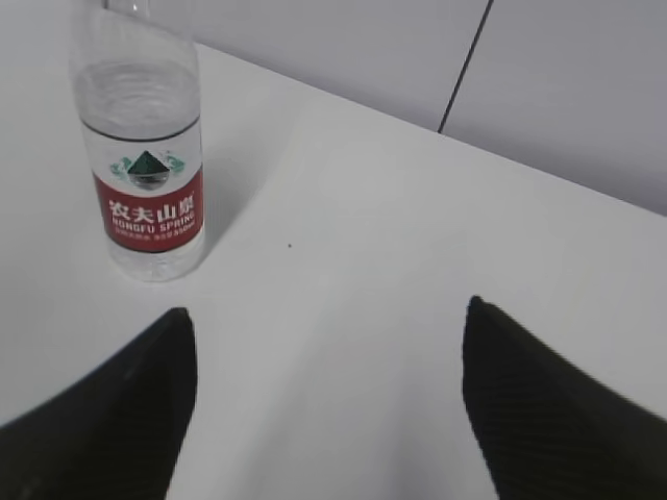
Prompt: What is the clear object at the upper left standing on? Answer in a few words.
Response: a white table surface

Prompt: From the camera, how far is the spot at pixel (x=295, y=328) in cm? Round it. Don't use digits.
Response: Thirty-four centimetres

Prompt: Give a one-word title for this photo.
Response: Bottle

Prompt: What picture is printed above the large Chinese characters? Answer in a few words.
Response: a dark green mountain peak

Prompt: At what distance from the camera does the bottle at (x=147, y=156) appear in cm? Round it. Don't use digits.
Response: Twenty-six centimetres

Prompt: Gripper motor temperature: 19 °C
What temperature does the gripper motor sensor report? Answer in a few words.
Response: 19 °C

